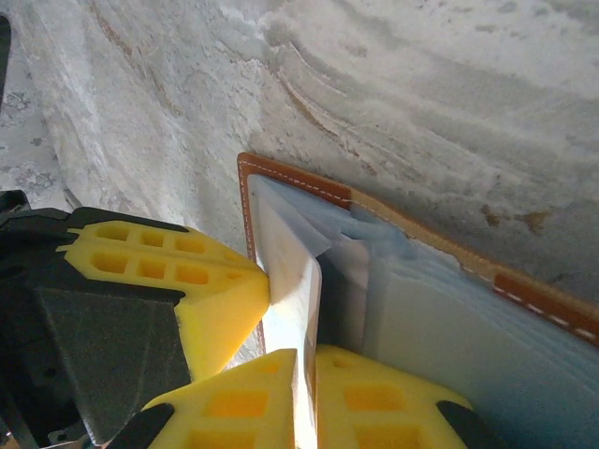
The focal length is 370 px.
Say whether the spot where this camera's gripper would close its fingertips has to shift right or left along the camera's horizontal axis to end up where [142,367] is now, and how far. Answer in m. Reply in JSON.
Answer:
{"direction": "left", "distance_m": 0.046}

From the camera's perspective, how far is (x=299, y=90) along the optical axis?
0.102 m

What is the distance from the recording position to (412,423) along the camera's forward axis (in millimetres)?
58

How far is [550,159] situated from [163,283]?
9.7 cm

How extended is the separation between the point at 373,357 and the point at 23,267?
0.095 m

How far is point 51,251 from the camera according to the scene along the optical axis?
0.104m

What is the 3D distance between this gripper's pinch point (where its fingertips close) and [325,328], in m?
0.015

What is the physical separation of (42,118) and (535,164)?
597 millimetres

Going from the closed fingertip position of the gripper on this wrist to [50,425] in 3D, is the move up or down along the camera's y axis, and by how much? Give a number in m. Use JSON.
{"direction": "down", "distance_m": 0.026}

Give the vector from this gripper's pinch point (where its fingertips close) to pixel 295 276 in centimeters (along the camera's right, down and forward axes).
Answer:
(-0.3, -2.0, 1.7)

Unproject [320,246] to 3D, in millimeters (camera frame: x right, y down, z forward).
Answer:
(5, 6, 96)

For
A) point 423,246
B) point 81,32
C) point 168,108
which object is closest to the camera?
point 423,246

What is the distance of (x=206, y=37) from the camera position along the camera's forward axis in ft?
0.423

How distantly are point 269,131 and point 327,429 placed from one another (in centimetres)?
8.9

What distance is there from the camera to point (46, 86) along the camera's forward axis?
399 mm

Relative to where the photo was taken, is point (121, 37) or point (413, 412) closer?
point (413, 412)

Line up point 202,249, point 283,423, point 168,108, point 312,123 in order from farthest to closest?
point 168,108 → point 202,249 → point 312,123 → point 283,423

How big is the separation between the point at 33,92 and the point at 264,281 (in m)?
0.520

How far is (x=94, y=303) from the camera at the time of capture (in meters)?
0.092

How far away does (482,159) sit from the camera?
0.070 meters

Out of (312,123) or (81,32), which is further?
(81,32)

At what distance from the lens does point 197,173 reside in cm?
17.1

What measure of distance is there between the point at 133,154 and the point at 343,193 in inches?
7.37

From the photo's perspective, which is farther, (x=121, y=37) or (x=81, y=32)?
(x=81, y=32)

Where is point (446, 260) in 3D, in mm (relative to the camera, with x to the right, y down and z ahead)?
(30, 7, 76)

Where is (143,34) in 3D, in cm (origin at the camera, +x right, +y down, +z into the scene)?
(-7.3, -8.8, 16.8)

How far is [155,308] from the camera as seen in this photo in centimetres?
9.7
